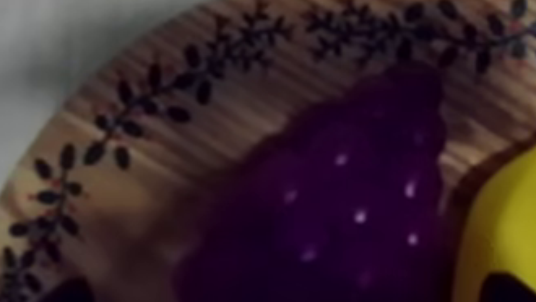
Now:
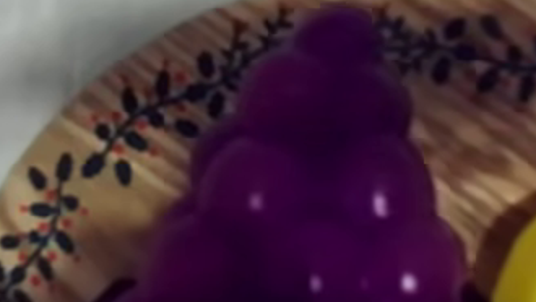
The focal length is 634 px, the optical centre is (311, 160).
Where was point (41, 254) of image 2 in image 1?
[48, 238]
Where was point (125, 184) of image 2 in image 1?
[124, 168]
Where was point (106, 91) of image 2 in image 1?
[103, 85]
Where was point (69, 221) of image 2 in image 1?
[73, 206]
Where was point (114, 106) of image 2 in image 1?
[111, 98]
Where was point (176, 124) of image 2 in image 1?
[168, 111]
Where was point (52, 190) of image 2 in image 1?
[57, 178]
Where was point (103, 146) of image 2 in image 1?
[102, 135]
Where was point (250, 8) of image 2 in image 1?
[231, 4]
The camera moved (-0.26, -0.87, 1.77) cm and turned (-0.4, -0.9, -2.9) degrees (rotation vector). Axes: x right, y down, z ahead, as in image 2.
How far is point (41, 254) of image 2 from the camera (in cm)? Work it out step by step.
Same point in image 1: (48, 238)
Lens distortion: too large to triangulate
Estimated depth ≈ 17.8 cm
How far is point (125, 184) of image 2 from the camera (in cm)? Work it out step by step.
Same point in image 1: (124, 168)
Lens distortion: too large to triangulate
Estimated depth ≈ 17.6 cm
